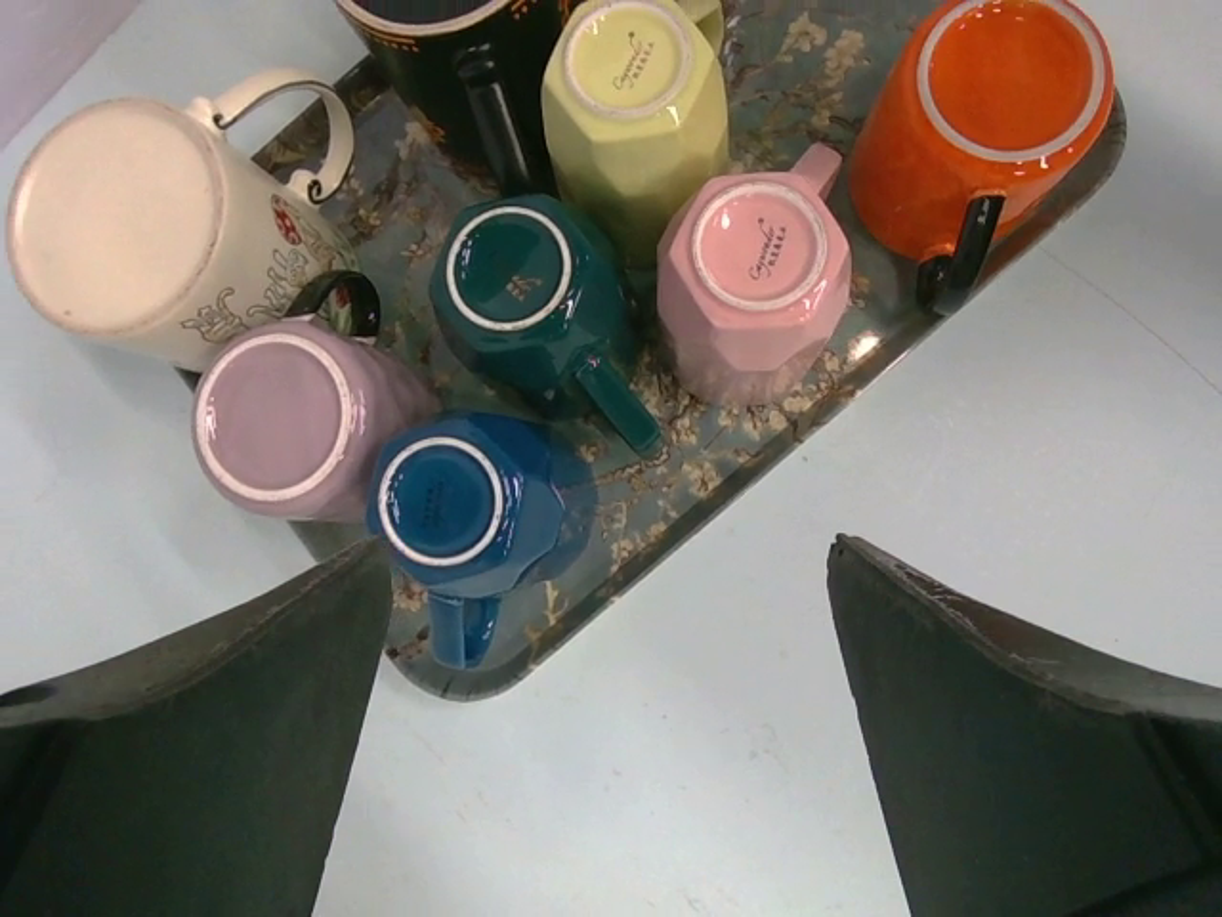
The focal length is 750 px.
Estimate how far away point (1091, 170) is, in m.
0.354
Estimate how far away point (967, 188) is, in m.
0.295
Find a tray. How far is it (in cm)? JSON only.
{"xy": [808, 62], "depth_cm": 38.3}
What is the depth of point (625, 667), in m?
0.372
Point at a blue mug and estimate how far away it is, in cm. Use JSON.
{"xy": [482, 501], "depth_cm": 26.8}
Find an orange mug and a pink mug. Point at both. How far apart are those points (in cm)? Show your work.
Orange mug: pixel (995, 104), depth: about 28.9 cm
Pink mug: pixel (753, 256), depth: about 26.8 cm
Difference in the image plane: about 12.0 cm
Depth difference = 28.9 - 26.8 = 2.1 cm
Straight-line distance = sqrt(difference in the image plane^2 + depth difference^2) = sqrt(12.0^2 + 2.1^2) = 12.2 cm
